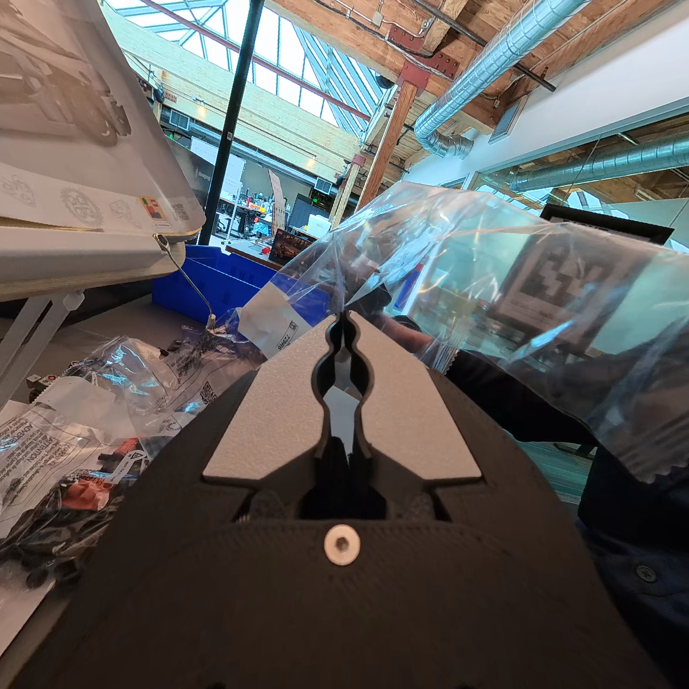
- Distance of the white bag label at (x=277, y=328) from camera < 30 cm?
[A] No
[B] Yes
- B
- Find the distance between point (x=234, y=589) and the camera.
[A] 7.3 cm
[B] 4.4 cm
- B
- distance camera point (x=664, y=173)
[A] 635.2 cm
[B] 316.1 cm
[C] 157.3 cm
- B
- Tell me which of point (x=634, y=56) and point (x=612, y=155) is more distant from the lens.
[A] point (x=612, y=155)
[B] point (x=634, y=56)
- A
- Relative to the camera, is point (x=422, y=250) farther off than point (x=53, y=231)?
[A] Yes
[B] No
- A
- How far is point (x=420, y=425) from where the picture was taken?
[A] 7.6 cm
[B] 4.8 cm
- A
